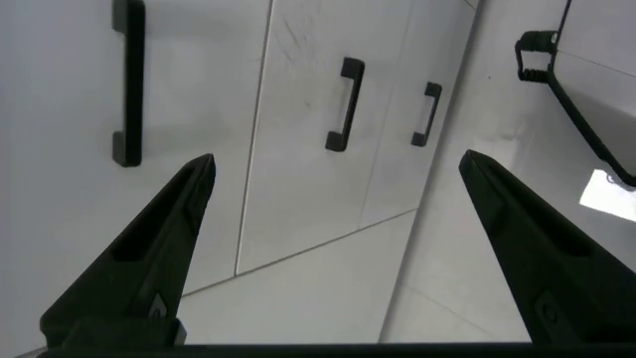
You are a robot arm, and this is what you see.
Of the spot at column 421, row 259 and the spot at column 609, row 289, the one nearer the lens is the spot at column 609, row 289.
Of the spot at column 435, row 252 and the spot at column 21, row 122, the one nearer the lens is the spot at column 21, row 122.
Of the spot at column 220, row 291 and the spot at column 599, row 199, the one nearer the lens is the spot at column 220, row 291.
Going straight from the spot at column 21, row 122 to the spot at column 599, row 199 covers 71.1 cm.
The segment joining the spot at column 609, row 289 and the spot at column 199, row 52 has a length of 24.7 cm.
